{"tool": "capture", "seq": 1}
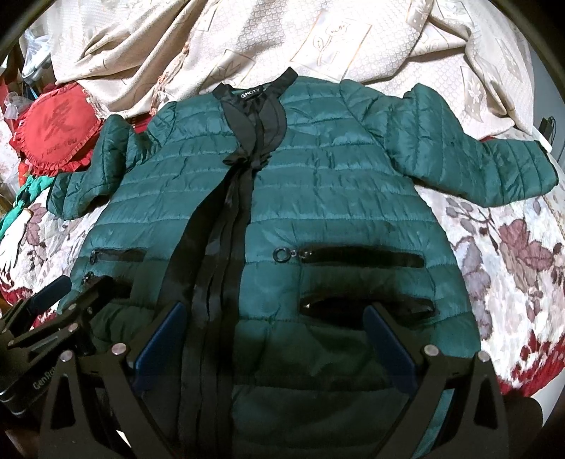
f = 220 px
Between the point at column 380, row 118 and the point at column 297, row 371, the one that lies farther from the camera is the point at column 380, row 118.
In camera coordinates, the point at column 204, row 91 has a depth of 0.364 metres.
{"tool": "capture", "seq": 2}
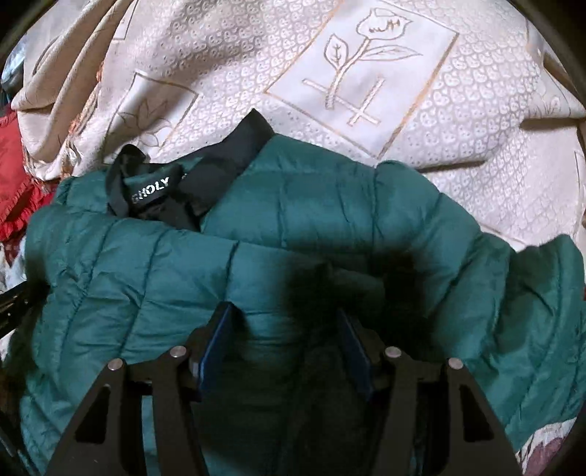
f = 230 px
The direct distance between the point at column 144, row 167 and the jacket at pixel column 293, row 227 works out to 0.151 metres.
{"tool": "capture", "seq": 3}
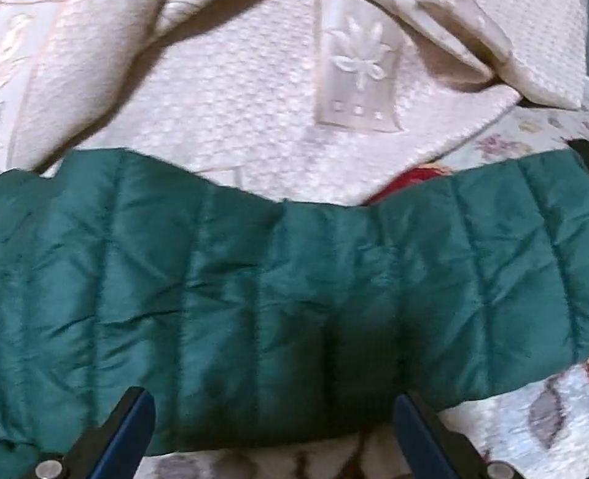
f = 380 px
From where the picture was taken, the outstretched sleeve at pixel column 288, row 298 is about 0.224 metres away.
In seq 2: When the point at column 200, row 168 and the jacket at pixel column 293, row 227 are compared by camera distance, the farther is the point at column 200, row 168.
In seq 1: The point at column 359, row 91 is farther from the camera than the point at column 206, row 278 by 0.101 metres.
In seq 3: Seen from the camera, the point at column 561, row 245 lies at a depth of 0.153 metres.
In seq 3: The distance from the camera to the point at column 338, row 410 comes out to 0.193 metres.
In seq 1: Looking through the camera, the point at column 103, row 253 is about 0.209 metres away.
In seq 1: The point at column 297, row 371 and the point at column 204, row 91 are 0.496 metres apart.
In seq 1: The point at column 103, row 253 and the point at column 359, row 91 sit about 0.445 metres from each other.
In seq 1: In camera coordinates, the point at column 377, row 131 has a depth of 0.245 metres.
